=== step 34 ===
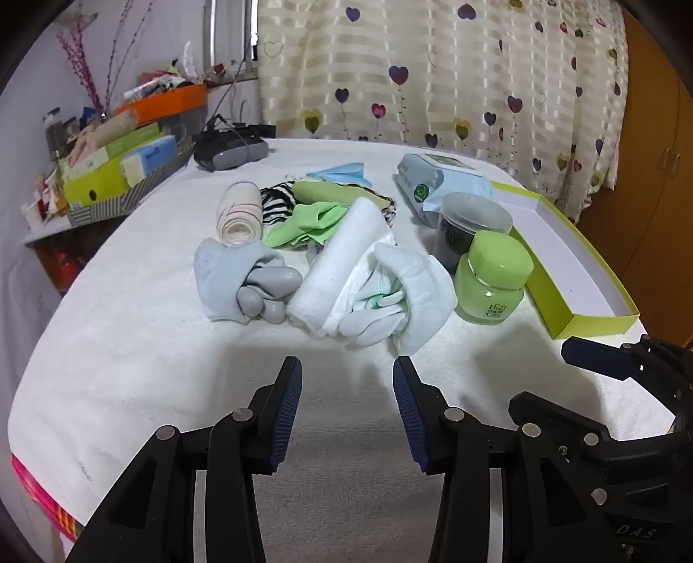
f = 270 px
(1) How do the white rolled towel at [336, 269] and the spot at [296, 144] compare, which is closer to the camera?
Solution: the white rolled towel at [336, 269]
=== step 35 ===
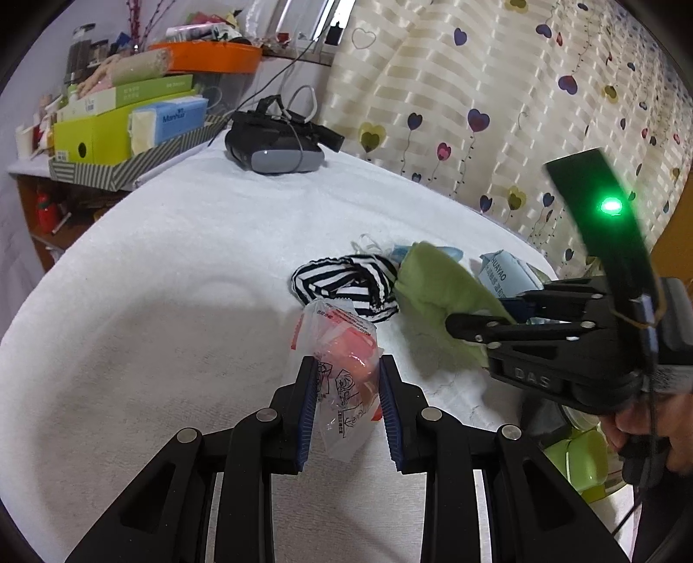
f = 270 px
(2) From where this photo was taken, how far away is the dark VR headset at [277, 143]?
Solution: 300 millimetres
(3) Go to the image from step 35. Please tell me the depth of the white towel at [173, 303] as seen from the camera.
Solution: 156 millimetres
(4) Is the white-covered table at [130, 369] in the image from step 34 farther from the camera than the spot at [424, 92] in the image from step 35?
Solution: no
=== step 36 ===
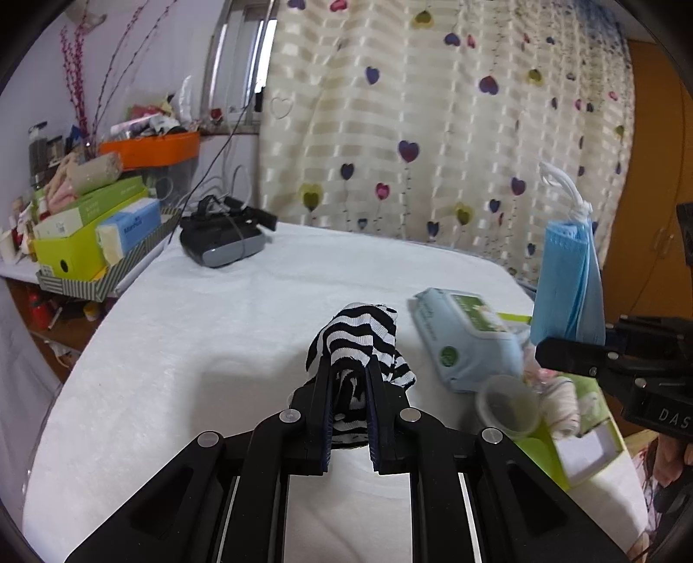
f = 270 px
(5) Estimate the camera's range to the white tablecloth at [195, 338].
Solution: 269 millimetres
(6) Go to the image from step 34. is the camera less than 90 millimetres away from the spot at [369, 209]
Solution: no
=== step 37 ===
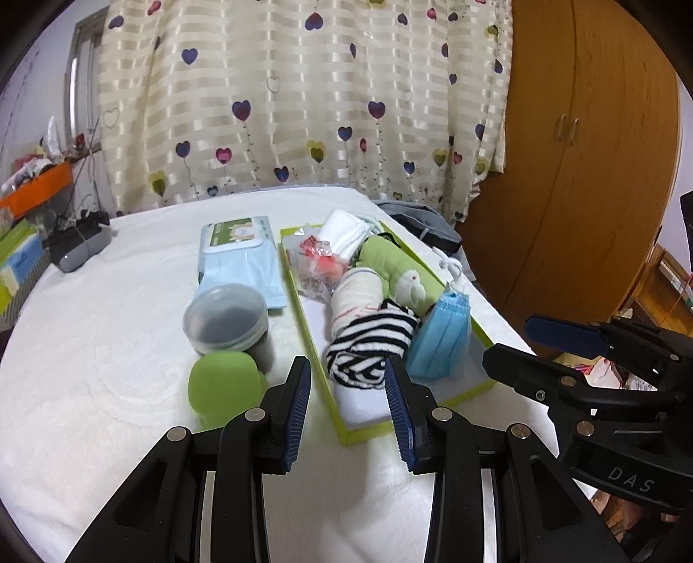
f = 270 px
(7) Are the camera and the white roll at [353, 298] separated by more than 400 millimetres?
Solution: no
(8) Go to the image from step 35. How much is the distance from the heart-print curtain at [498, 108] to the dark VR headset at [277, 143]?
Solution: 575 millimetres
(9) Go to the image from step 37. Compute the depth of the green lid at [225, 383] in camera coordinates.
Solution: 143 millimetres
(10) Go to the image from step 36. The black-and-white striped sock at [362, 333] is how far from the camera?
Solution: 116 millimetres
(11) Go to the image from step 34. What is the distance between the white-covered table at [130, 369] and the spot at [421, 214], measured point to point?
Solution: 323 millimetres
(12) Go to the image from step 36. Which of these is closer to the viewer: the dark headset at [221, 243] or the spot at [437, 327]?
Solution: the spot at [437, 327]
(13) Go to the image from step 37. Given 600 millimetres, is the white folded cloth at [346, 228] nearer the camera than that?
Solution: yes
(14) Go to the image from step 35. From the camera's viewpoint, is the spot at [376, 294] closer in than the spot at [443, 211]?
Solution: yes
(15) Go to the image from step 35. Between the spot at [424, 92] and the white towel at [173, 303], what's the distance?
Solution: 639 millimetres
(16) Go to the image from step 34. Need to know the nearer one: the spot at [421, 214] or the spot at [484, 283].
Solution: the spot at [484, 283]
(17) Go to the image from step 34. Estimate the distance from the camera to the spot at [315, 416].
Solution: 140 millimetres
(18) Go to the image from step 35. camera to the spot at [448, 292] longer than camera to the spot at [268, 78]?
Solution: no
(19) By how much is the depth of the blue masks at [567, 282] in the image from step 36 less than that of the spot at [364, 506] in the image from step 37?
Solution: 42 millimetres
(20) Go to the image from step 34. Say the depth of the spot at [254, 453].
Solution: 64 millimetres
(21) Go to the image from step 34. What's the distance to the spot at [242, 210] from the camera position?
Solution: 226 millimetres
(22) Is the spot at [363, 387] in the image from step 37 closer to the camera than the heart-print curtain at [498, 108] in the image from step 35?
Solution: yes
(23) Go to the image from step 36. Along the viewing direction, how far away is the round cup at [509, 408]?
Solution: 199 millimetres
